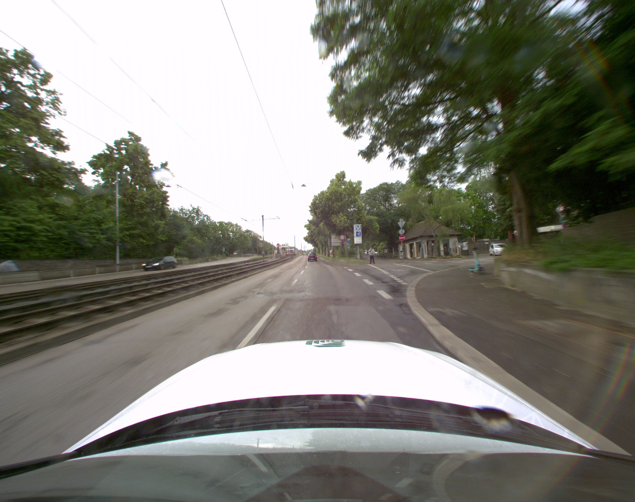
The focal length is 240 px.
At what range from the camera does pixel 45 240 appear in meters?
18.7

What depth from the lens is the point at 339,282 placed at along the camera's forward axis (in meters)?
11.1

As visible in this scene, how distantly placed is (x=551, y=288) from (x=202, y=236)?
254ft

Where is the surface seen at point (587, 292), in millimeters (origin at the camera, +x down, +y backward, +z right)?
(814, -4626, 5165)

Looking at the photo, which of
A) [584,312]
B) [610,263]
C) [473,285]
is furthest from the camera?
[473,285]

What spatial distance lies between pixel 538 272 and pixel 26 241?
29.4 meters

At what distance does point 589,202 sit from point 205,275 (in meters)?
23.4

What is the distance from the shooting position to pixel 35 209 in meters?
18.5

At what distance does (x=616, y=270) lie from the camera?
161 inches

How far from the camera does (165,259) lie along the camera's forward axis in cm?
2784

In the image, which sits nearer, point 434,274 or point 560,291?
point 560,291

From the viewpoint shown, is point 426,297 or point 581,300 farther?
point 426,297

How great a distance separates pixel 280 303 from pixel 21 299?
8121 mm

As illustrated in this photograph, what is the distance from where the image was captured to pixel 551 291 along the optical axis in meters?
5.55

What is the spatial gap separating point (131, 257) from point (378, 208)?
39.0 m

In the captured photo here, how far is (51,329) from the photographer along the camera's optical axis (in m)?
4.66

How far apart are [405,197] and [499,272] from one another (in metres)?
22.6

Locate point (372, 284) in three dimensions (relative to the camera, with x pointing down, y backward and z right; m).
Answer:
(1.47, -10.14, 2.16)

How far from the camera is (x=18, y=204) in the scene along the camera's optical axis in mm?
17307

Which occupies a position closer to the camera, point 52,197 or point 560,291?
point 560,291

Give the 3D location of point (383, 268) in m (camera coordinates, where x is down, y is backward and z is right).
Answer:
(1.33, -17.39, 4.52)

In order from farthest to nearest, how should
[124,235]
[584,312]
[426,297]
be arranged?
[124,235] → [426,297] → [584,312]

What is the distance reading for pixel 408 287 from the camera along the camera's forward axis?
924 cm
